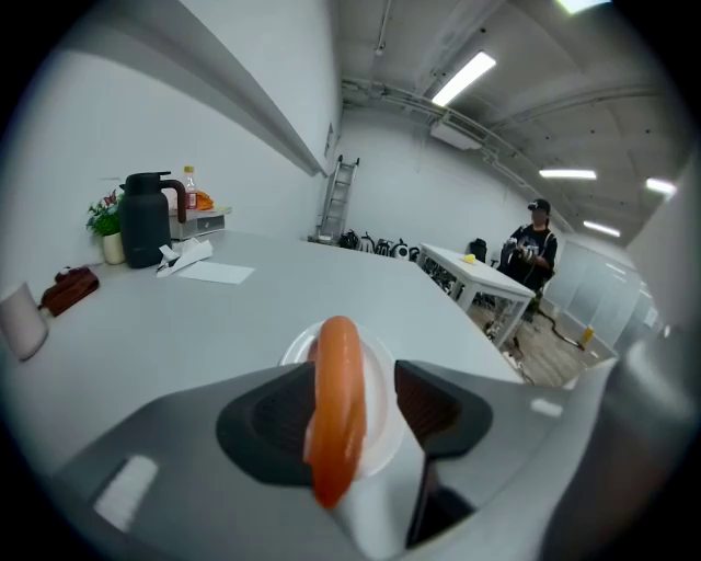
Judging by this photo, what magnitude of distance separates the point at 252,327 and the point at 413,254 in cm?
321.2

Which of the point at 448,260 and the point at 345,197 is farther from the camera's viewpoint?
the point at 345,197

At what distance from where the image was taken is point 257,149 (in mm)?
827

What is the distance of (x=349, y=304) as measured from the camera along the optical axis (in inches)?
11.77

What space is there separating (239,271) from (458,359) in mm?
445

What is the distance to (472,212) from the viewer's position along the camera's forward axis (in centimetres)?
302.1

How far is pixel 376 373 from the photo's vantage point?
168 millimetres

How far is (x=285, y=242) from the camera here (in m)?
0.570

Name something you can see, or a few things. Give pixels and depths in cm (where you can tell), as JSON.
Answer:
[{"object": "person", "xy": [533, 248]}, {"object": "plate", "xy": [380, 385], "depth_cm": 15.4}, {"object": "sausage", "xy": [334, 418], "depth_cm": 9.6}]

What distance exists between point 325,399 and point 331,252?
50.2cm

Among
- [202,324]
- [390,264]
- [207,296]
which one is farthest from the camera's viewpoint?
[390,264]

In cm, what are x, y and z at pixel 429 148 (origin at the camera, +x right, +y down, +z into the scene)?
(150.6, -258.2, 254.5)

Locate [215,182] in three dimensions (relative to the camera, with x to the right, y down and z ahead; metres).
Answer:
(-0.665, -0.476, 0.593)

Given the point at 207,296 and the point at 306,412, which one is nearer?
the point at 306,412

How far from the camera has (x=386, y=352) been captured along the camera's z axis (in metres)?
0.191

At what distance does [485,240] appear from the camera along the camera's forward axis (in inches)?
128.62

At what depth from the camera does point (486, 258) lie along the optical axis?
3.432 m

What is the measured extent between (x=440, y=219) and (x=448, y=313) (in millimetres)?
3451
